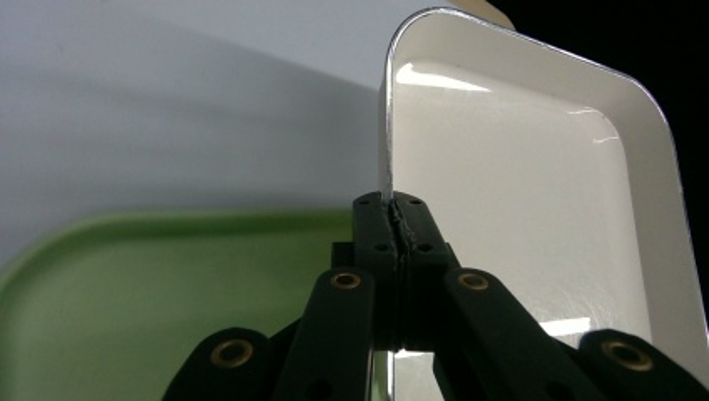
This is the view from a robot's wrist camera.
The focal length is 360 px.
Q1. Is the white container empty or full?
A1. The part of it in view is empty.

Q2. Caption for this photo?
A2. A dark robot gripper holds the rim of a shiny-edged white tray beside a green one.

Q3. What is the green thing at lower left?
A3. It looks like a shallow green tray with a rounded corner.

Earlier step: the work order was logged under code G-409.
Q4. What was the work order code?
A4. G-409

Q5. Quick one: the spot at pixel (198, 318) or the spot at pixel (178, 99), which is farther out from the camera?
A5. That would be the spot at pixel (178, 99).

